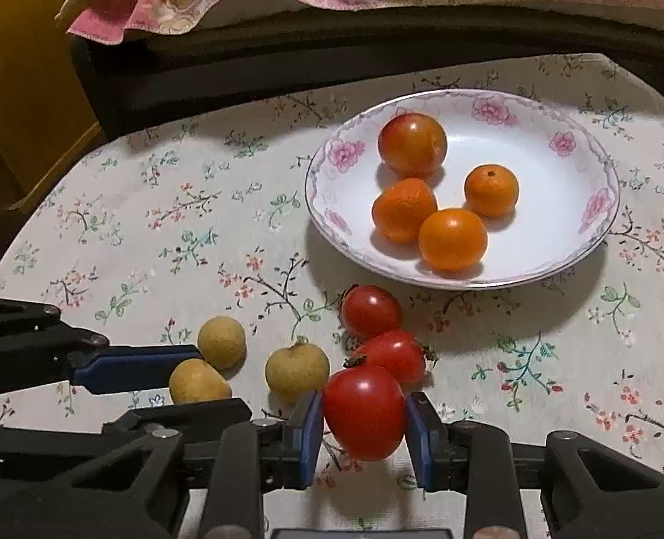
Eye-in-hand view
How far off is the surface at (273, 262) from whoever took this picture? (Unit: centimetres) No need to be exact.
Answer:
~27 cm.
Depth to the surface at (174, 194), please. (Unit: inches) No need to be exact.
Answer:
~14 in.
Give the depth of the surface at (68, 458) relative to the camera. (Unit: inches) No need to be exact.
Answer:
~4 in.
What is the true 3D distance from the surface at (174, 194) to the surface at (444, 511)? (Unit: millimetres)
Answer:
~295 mm.
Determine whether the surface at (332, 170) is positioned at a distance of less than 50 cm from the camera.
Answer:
Yes.
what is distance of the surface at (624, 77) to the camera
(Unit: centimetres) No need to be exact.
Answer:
~29 cm.
